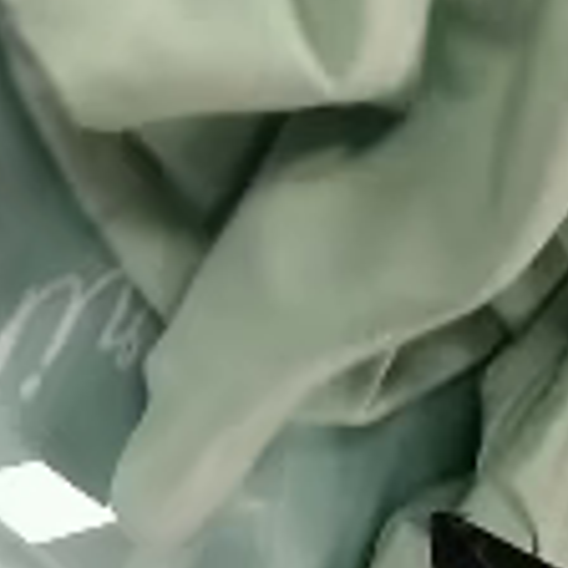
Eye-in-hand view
Operator: closer to camera: pixel (x=398, y=438) or pixel (x=124, y=428)?
Robot: pixel (x=124, y=428)
Operator: Which lies at the greater depth: pixel (x=22, y=403) or pixel (x=276, y=458)?
Robot: pixel (x=276, y=458)
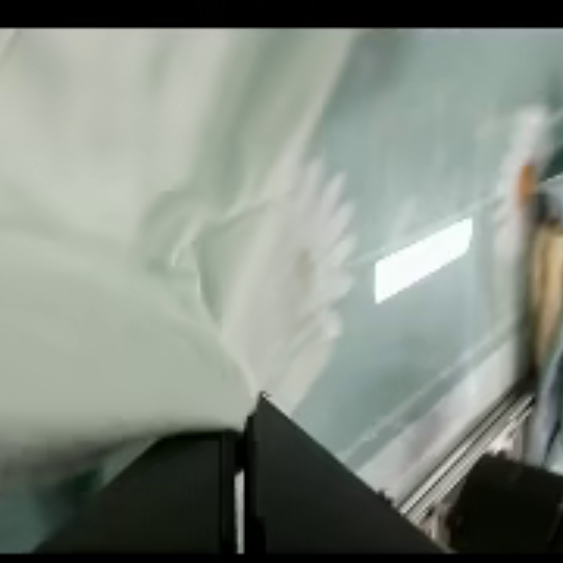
Operator: closer to camera: pixel (x=489, y=214) or pixel (x=323, y=148)?
Robot: pixel (x=323, y=148)
Operator: Which lies at the greater depth: pixel (x=495, y=229) or pixel (x=417, y=226)?
Robot: pixel (x=495, y=229)
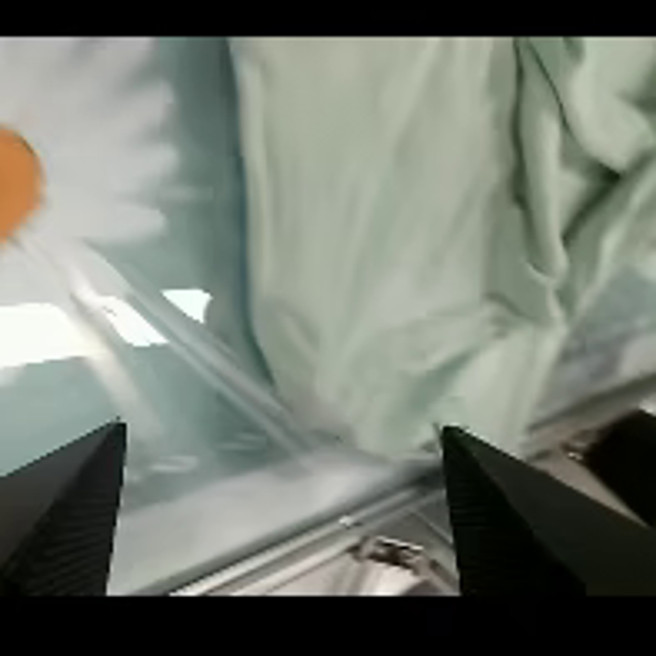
Operator: closer to camera: pixel (x=514, y=444) or pixel (x=647, y=101)?
Robot: pixel (x=647, y=101)
Operator: Which lies at the greater depth: pixel (x=511, y=504) or pixel (x=427, y=344)?
Robot: pixel (x=427, y=344)
